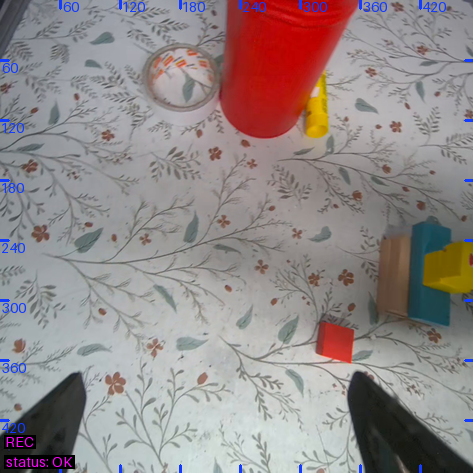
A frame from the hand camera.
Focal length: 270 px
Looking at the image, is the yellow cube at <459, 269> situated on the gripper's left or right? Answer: right
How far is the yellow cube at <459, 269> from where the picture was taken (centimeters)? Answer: 21.5
